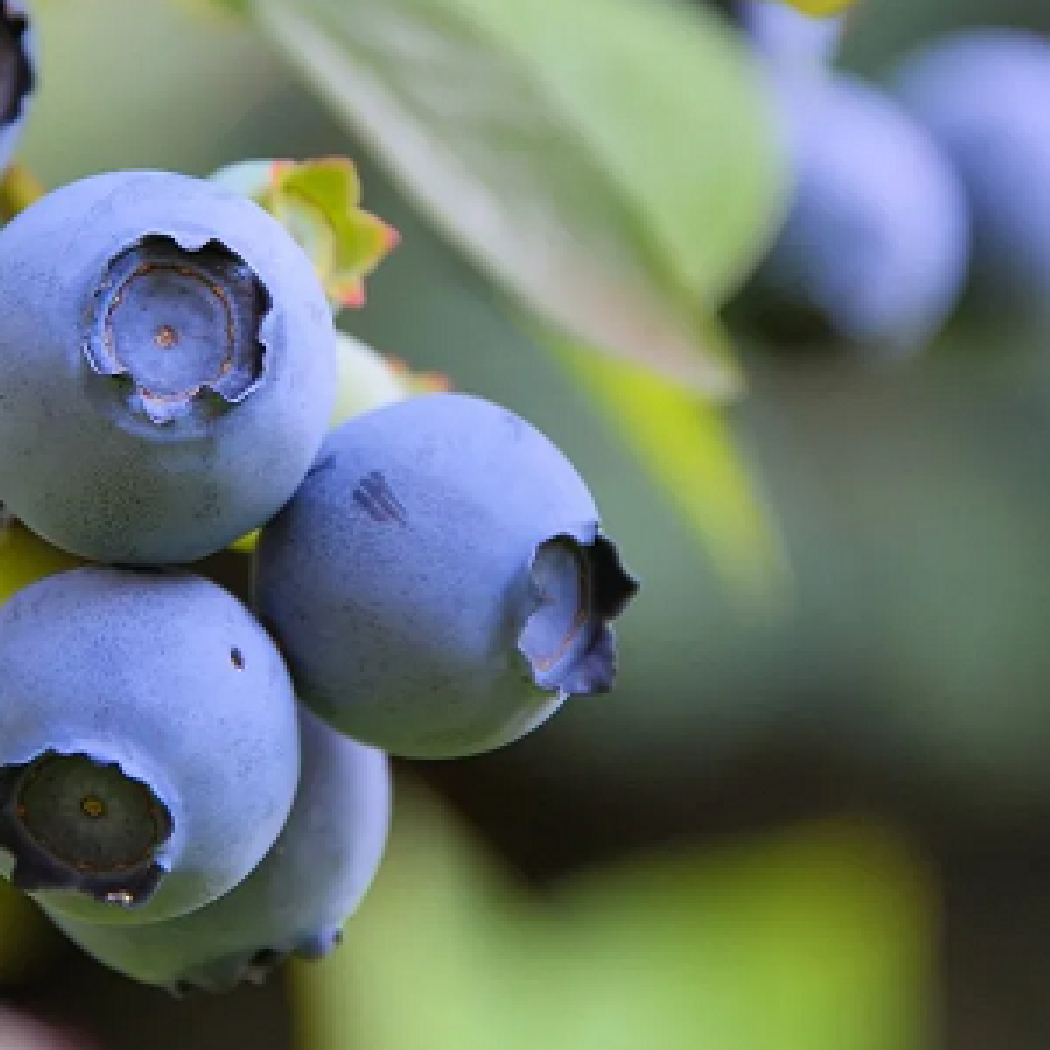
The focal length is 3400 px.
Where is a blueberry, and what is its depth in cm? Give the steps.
Pixel: (141, 369)
Edges: (92, 558), (190, 180)
Size in the image = sqrt((190 - 92)**2 + (558 - 180)**2) = 390 px
True size ~ 1.6 cm
Distance = focal length * true size / size in the image = 3400 * 1.6 / 390 = 13.9 cm
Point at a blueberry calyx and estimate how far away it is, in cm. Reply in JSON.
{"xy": [180, 327], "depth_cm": 14.0}
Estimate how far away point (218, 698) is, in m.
0.143
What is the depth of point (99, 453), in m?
0.140
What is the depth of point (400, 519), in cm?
14.8
